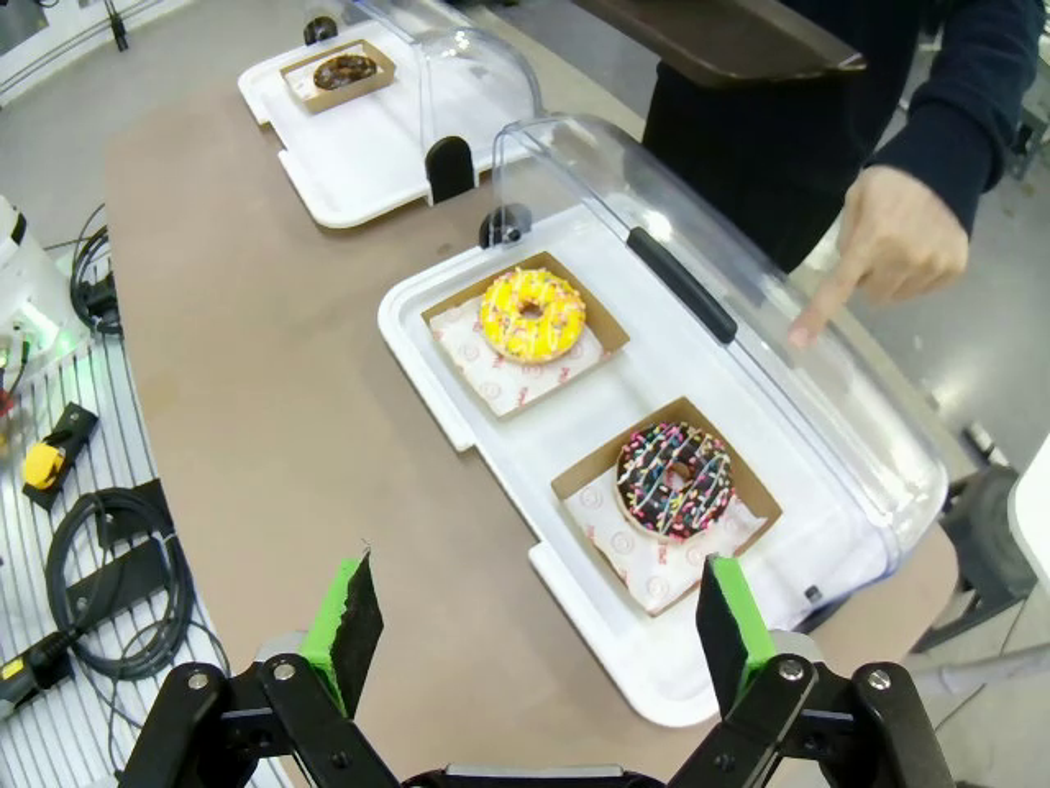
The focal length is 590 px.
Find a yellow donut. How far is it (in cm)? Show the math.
Position in the image: (534, 316)
Edges: (479, 316), (584, 316)
Span in the image = 584 - 479 = 105 px
Real span ≈ 9.4 cm
Distance = focal length × real span / span in the image = 590 × 9.4 / 105 = 52.8 cm
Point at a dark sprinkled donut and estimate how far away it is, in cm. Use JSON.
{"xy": [345, 69], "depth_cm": 73.0}
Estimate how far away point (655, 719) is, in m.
0.378
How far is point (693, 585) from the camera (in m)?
0.432
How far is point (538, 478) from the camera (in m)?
0.480
